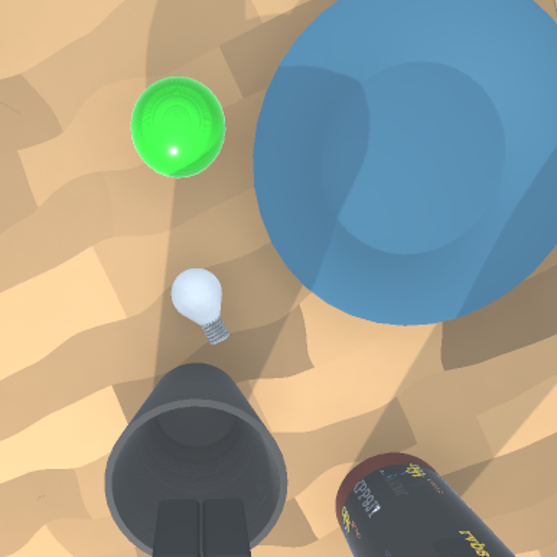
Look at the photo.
Prompt: How much do the fingers need to go left or right to get in line with the plate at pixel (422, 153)?
Response: right by 114 millimeters

Prompt: What distance lies between the ball and the tips of the gripper?
Response: 169 millimeters

Prompt: How far vertically does the plate sit from the gripper's forward line, in the gripper's own frame?
Response: up by 115 millimeters

Prompt: How far is the fingertip position from the cup?
Response: 149 millimeters

Prompt: up or down, gripper frame, gripper line to the bulb, how far
Response: up by 43 millimeters

Prompt: Please estimate how far the plate lies ahead of the gripper tips along its pointing axis.
Response: 157 millimeters

